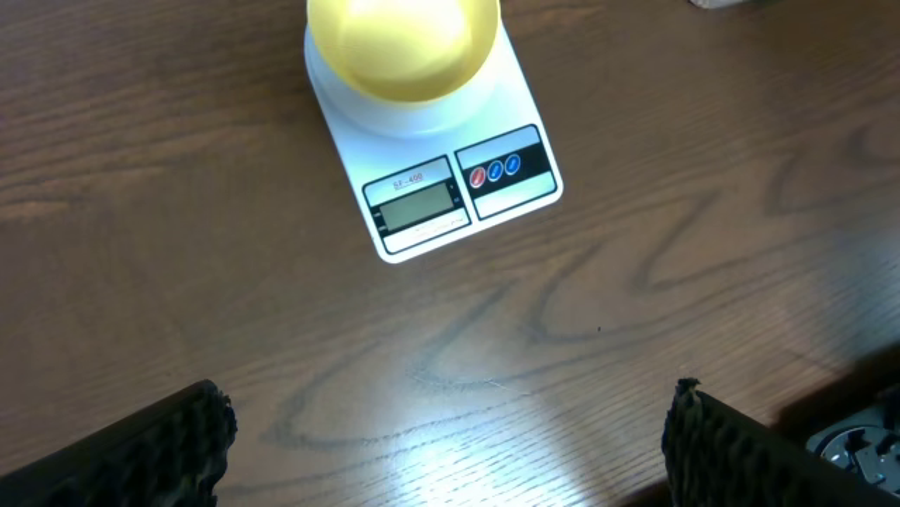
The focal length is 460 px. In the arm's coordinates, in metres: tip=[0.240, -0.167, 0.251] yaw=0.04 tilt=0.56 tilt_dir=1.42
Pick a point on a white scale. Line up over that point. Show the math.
White scale: at (457, 197)
Spot straight below the gripper: (412, 328)
Error right in the image: about 0.032 m
Error up in the image: about 0.098 m
Image right, in the arm's axes = (cos(yaw), sin(yaw)) = (cos(0.04), sin(0.04)) = (0.999, 0.040)
Image up, in the arm's axes = (-sin(yaw), cos(yaw)) = (-0.040, 0.999)
Move = error right * image right + error up * image up = 0.032 * (0.999, 0.040) + 0.098 * (-0.040, 0.999) = (0.028, 0.099) m
New position = tip + move = (0.240, -0.167) + (0.028, 0.099) = (0.268, -0.068) m
Length of the move = sqrt(0.028^2 + 0.099^2) = 0.103 m
Lined up before moving (within 0.02 m)? 0.103 >= 0.02, so no
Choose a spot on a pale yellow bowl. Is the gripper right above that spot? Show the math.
Pale yellow bowl: at (404, 41)
Spot straight below the gripper: (412, 328)
Error right in the image: about -0.010 m
Error up in the image: about 0.204 m
Image right, in the arm's axes = (cos(yaw), sin(yaw)) = (cos(0.04), sin(0.04)) = (0.999, 0.040)
Image up, in the arm's axes = (-sin(yaw), cos(yaw)) = (-0.040, 0.999)
Move = error right * image right + error up * image up = -0.010 * (0.999, 0.040) + 0.204 * (-0.040, 0.999) = (-0.018, 0.203) m
New position = tip + move = (0.240, -0.167) + (-0.018, 0.203) = (0.222, 0.036) m
Length of the move = sqrt((-0.018)^2 + 0.203^2) = 0.204 m
Lined up (within 0.02 m)? 0.204 >= 0.02, so no
